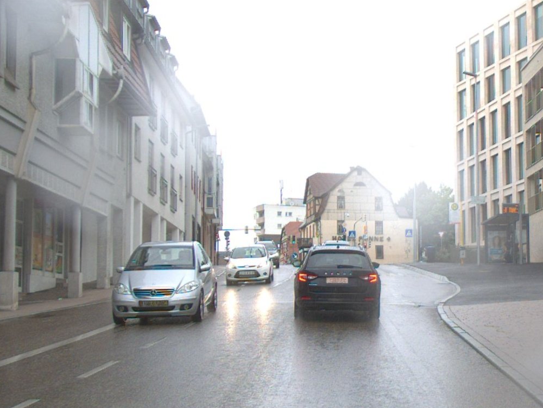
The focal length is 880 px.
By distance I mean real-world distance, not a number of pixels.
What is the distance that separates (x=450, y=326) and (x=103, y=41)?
15.0 meters

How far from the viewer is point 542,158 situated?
51436 millimetres

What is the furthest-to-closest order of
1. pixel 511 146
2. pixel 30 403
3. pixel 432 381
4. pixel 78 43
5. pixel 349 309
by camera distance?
pixel 511 146
pixel 78 43
pixel 349 309
pixel 432 381
pixel 30 403

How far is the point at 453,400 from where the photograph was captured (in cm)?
861

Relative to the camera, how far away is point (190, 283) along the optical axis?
18.4 m

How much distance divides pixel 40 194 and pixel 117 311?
7.02 m

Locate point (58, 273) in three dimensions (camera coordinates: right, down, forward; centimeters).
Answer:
(-741, 234, 3180)

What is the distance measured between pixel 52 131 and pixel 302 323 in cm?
1046

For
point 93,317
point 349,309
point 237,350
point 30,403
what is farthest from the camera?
point 93,317

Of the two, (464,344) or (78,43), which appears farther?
(78,43)

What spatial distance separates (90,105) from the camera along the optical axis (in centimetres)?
2567

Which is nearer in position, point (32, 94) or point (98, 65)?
point (32, 94)

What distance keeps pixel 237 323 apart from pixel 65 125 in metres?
9.94

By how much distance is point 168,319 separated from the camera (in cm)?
1847

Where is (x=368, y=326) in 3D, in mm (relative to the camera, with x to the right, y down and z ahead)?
(1846, 2217, 16584)

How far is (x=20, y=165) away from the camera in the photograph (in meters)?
22.3

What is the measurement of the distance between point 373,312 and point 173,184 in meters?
29.6

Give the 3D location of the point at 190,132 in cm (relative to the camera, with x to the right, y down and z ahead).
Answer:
(-450, -380, 5041)

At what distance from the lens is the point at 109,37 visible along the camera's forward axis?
29.0 meters

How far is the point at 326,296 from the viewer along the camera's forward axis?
16.9 metres

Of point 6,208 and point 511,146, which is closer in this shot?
point 6,208

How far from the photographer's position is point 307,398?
8.66 meters

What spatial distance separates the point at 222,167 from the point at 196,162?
24.1 m
